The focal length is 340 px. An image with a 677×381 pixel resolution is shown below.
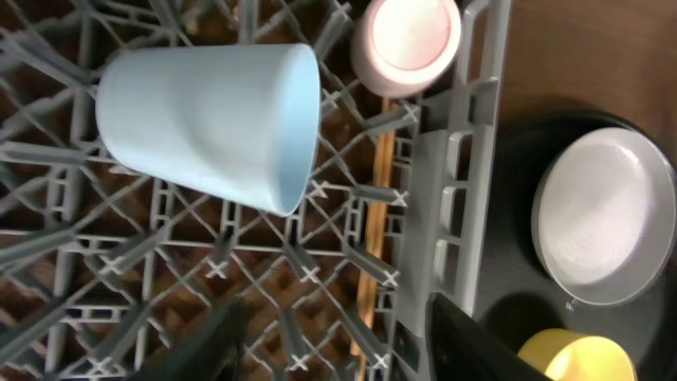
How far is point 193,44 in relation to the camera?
10.40 inches

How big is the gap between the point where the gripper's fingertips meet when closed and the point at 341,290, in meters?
0.213

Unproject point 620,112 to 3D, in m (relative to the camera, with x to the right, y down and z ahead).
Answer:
(0.322, -0.090, 0.388)

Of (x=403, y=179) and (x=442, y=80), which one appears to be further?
(x=403, y=179)

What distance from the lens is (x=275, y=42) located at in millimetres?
279

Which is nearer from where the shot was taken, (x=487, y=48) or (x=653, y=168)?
(x=487, y=48)

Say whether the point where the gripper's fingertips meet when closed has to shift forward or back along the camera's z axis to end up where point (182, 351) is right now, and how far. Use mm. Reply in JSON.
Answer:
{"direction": "back", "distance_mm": 31}

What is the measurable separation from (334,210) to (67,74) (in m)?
0.204

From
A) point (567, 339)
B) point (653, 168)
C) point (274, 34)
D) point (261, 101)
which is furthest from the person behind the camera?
point (653, 168)

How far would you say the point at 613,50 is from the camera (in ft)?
1.253

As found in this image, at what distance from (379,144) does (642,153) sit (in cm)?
31.3

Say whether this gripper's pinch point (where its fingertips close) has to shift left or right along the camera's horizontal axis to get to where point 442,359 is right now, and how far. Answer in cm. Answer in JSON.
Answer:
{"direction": "right", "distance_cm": 2.6}

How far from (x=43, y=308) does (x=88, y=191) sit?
0.271 ft

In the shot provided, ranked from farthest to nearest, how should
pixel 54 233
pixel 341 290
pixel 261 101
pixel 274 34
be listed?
1. pixel 341 290
2. pixel 274 34
3. pixel 54 233
4. pixel 261 101

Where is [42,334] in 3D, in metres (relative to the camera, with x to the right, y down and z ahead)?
(-0.210, 0.102, 0.241)

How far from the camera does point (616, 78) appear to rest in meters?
0.385

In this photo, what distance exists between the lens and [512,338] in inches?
14.10

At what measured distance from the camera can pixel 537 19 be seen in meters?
0.354

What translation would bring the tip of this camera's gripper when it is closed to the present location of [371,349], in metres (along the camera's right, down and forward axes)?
(0.023, 0.073, 0.136)

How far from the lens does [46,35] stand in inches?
9.03

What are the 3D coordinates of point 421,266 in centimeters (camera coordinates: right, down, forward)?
(6.6, 6.0, 27.3)

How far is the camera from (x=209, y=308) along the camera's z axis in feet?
0.884

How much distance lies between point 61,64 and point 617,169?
51.3 cm

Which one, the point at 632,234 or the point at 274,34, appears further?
the point at 632,234

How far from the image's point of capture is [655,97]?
1.316ft

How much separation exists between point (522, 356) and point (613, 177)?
0.728 ft

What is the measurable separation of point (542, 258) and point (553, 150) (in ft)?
0.375
